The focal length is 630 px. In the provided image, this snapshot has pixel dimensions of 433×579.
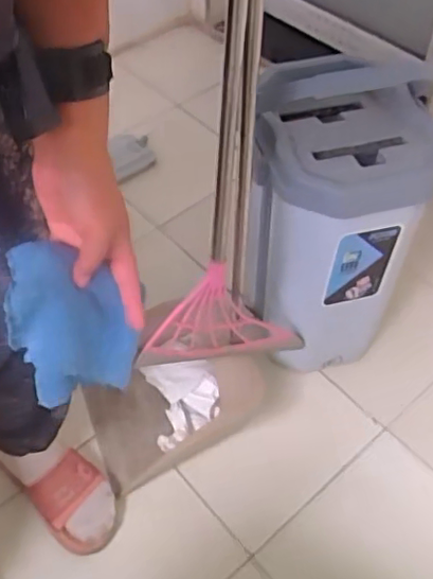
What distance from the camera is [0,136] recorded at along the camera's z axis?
54.5cm

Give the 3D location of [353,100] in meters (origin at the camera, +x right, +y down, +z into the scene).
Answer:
(0.195, -0.270, 0.896)

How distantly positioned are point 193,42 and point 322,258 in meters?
1.088

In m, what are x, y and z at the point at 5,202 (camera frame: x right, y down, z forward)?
(-0.191, -0.080, 0.562)

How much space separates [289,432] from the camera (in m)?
1.028

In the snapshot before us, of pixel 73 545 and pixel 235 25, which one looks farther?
pixel 73 545

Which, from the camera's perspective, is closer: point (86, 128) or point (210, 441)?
point (86, 128)

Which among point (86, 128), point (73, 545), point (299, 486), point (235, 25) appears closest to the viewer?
point (86, 128)

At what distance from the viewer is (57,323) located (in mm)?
495

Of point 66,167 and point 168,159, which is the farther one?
point 168,159

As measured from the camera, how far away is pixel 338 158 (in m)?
0.767

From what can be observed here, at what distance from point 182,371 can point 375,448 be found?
335 millimetres

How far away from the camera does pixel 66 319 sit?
0.494 meters

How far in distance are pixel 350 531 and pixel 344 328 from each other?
30.9 centimetres

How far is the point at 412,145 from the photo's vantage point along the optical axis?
791mm

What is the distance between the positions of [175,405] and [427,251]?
0.656 m

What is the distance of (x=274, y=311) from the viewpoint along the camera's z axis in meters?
0.989

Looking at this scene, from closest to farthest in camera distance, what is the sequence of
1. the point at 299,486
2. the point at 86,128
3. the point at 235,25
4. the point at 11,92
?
the point at 11,92 < the point at 86,128 < the point at 235,25 < the point at 299,486

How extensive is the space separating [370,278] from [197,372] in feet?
1.029

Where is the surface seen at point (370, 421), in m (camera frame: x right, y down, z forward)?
(0.252, 0.216, 1.037)

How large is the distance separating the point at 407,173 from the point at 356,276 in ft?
0.574

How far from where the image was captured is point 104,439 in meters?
1.003

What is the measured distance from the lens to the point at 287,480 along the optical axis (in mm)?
1002
